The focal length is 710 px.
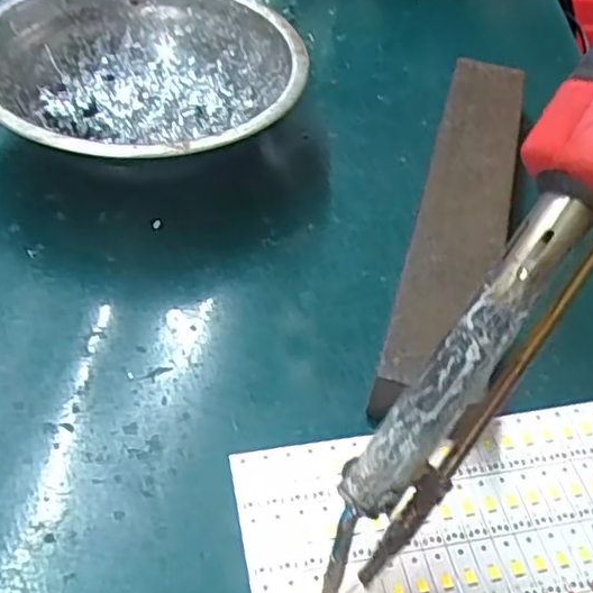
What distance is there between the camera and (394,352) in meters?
0.209

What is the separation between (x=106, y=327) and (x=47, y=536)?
0.224ft

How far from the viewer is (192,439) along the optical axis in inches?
8.06

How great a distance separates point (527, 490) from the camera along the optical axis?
0.667 feet

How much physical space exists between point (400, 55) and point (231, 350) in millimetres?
216

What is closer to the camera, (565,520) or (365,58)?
(565,520)

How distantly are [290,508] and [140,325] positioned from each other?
77 mm

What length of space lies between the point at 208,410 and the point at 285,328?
0.040m

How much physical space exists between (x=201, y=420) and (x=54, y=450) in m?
0.041

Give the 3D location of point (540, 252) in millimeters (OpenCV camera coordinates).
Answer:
(55, -10, 160)

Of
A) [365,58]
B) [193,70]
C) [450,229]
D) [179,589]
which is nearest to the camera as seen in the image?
[179,589]

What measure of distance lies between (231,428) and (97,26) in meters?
0.199

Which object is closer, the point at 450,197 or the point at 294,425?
the point at 294,425

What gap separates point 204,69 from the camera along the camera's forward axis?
0.319 meters

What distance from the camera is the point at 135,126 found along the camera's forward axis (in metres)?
0.270

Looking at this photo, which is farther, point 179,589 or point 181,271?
point 181,271

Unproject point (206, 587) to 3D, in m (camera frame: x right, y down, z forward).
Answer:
(-0.022, 0.072, 0.179)

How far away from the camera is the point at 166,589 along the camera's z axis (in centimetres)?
17.7

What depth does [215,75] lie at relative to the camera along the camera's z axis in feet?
1.038

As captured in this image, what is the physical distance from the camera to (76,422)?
0.673 feet

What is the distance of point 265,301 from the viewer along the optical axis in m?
0.241

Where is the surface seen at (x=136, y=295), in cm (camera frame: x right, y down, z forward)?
(-5.4, 0.0, 24.0)

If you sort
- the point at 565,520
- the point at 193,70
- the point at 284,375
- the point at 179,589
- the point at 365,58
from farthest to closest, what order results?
the point at 365,58 → the point at 193,70 → the point at 284,375 → the point at 565,520 → the point at 179,589
